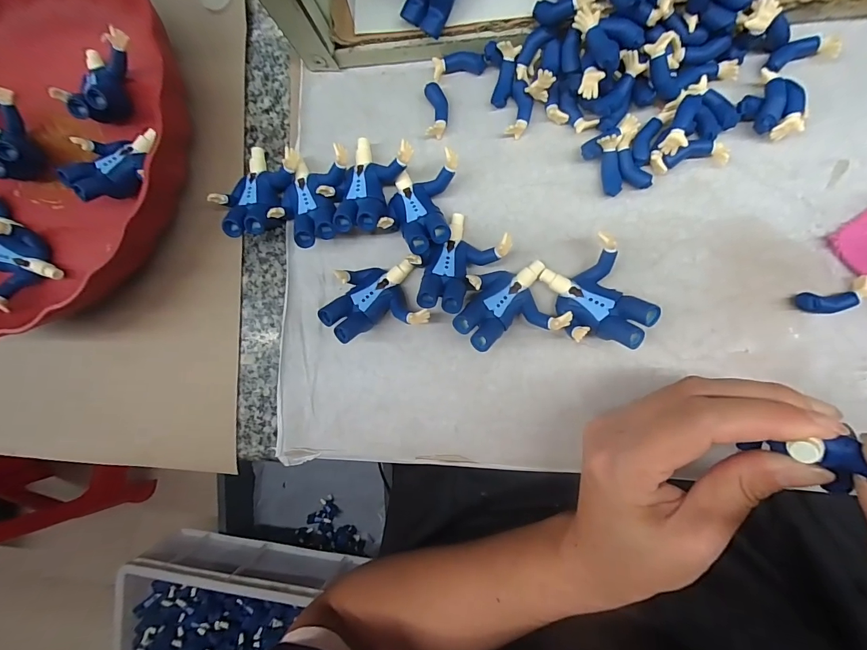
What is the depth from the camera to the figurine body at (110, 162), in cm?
23.1
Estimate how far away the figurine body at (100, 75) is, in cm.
23.4
